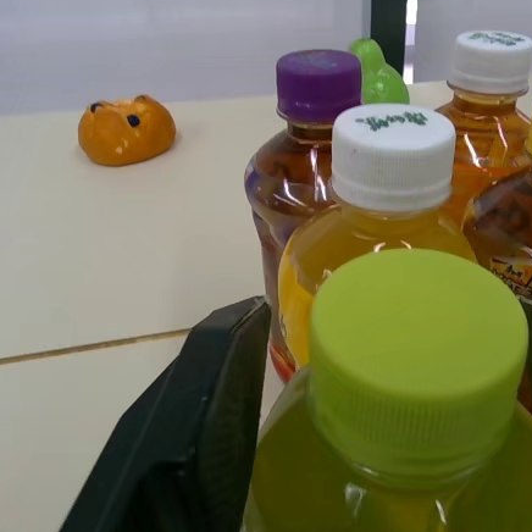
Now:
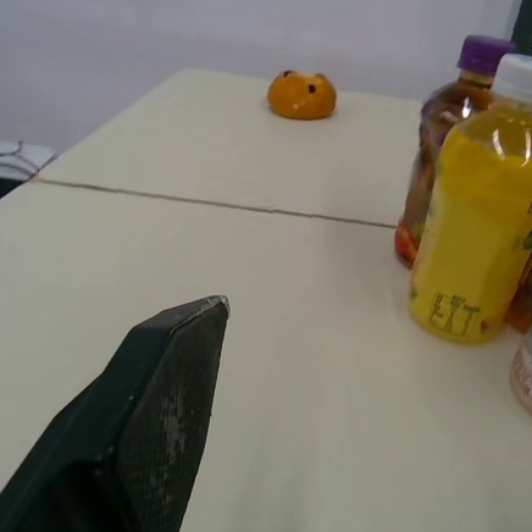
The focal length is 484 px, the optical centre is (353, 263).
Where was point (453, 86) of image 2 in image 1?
[283, 140]
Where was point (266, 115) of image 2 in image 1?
[81, 165]
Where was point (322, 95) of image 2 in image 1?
[151, 126]
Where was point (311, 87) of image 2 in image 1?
[133, 118]
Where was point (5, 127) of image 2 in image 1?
out of view
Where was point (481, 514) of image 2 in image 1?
out of view
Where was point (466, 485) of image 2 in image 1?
out of view
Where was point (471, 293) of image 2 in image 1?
hidden
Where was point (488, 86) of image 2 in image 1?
[336, 137]
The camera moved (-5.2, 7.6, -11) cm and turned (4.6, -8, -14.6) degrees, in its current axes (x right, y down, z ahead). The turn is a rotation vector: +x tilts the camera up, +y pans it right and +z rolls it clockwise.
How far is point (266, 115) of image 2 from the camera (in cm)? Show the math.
In image 1: (81, 165)
Lens distortion: small
Without the rotation = (81, 165) rotated by (-4.6, 8, 14.6) degrees = (192, 157)
Disparity in x = 192 - 266 = -74 px
Pixels from centre = 192 - 353 = -161 px
Depth = (focal length · move right - pixels from centre · move ahead) / disparity = (484 · (-5.2) - (-161) · (-11)) / (-74) = (-2516.8 - 1771) / (-74) = -4287.8 / (-74) = 57.9 cm
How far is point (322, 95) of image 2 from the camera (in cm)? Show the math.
In image 1: (151, 126)
Lens distortion: small
Without the rotation = (151, 126) rotated by (-4.6, 8, 14.6) degrees = (262, 136)
Disparity in x = 262 - 322 = -60 px
Pixels from centre = 262 - 353 = -91 px
Depth = (focal length · move right - pixels from centre · move ahead) / disparity = (484 · (-5.2) - (-91) · (-11)) / (-60) = (-2516.8 - 1001) / (-60) = -3517.8 / (-60) = 58.6 cm
